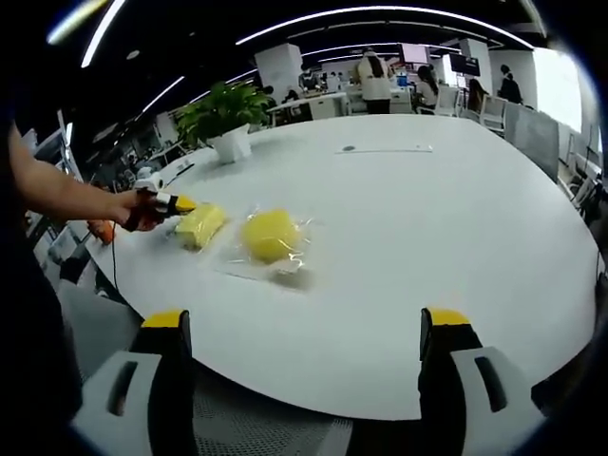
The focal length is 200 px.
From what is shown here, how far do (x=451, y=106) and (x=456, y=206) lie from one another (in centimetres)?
259.7

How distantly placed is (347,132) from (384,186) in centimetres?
44.2

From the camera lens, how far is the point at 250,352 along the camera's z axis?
0.591 feet

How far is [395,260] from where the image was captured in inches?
9.18

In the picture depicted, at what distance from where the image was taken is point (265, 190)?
46.5 cm

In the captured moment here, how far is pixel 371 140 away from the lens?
23.23 inches

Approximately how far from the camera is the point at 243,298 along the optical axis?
0.241 meters

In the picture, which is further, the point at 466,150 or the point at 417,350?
the point at 466,150

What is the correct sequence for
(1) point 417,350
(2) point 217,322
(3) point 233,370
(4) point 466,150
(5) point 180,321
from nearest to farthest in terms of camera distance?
(5) point 180,321 → (1) point 417,350 → (3) point 233,370 → (2) point 217,322 → (4) point 466,150

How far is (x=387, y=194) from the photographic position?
1.129 ft

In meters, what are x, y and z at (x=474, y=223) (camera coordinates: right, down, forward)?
(0.268, -0.001, 0.234)

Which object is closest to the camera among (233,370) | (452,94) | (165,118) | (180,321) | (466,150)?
(180,321)

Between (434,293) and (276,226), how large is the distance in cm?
22.0

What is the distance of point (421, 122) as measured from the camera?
2.303 feet

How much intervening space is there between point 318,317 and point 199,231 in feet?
0.867

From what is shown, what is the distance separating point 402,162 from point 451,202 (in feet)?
0.603

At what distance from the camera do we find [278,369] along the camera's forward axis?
0.162 meters

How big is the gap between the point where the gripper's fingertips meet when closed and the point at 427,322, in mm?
70

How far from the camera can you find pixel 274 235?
26.6 centimetres

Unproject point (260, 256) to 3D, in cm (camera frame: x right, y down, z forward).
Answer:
(-6.4, 4.7, 28.1)

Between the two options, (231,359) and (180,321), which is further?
(231,359)

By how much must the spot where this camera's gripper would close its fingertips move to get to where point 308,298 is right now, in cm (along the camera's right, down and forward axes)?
(-0.8, 3.2, 9.6)

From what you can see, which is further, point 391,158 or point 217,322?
point 391,158

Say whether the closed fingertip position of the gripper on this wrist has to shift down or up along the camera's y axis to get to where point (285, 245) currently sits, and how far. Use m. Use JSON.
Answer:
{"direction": "up", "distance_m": 0.027}

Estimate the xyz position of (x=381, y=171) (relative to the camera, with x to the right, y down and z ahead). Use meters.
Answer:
(0.169, -0.118, 0.414)

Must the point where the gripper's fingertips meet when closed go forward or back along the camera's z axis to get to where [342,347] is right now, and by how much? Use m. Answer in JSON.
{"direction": "forward", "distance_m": 0.041}

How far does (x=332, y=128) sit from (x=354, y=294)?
2.529ft
